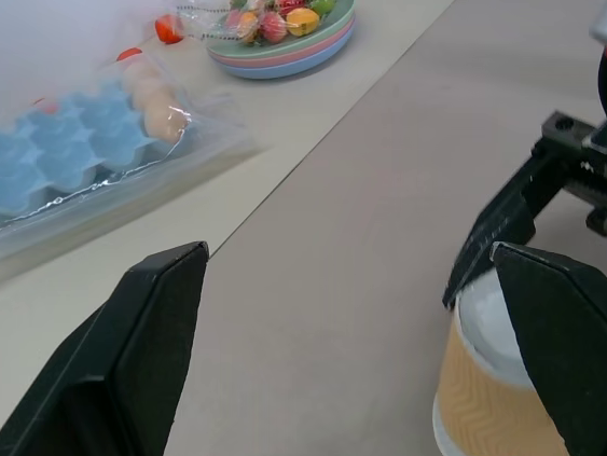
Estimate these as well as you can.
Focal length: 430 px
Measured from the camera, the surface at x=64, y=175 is 0.369 m away.
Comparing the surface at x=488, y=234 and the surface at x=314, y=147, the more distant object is the surface at x=314, y=147.
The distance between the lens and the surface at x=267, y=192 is 0.382 m.
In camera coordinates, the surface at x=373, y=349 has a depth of 0.262 m.
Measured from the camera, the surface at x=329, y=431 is 0.235 m away.
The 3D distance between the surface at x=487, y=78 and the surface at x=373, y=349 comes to 0.310 m.
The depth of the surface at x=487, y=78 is 0.420 m.
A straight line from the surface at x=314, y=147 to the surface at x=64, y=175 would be 0.224 m long.
